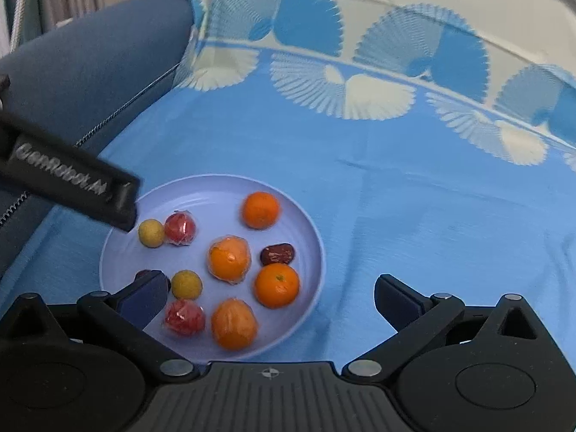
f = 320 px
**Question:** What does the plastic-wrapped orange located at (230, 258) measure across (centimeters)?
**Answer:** 3.8 centimeters

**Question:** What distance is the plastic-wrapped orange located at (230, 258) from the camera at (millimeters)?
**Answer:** 258 millimeters

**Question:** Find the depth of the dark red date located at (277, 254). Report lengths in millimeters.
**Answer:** 281 millimeters

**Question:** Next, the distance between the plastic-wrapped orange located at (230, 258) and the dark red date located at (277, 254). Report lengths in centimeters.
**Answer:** 4.5 centimeters

